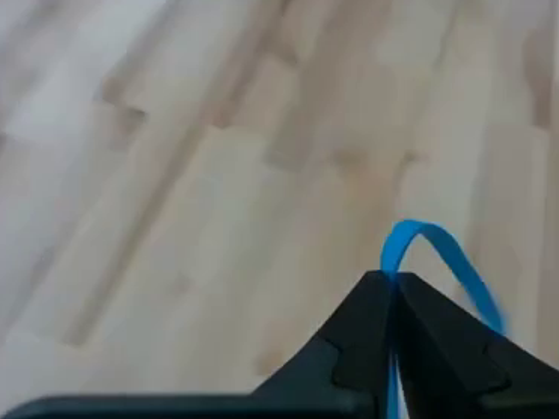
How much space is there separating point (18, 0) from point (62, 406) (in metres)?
0.468

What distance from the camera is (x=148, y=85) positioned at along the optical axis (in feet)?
1.177

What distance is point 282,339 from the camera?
0.252 metres

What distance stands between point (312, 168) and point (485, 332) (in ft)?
0.785

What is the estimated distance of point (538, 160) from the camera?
0.956 feet

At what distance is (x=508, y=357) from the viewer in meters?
0.064

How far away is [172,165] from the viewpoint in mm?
319

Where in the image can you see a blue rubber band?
(451, 250)

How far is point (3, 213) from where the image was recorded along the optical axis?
31.3cm

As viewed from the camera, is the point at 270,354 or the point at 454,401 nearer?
the point at 454,401

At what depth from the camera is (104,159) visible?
32.7cm

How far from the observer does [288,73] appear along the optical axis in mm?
353

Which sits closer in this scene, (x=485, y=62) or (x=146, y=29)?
(x=485, y=62)

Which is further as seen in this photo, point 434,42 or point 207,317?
point 434,42

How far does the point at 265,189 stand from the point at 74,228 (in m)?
0.113

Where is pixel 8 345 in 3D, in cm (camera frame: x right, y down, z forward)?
(-13.6, 6.9, 26.8)

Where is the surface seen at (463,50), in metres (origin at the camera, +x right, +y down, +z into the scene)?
(0.138, -0.119, 0.349)

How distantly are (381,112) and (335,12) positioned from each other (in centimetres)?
11.0
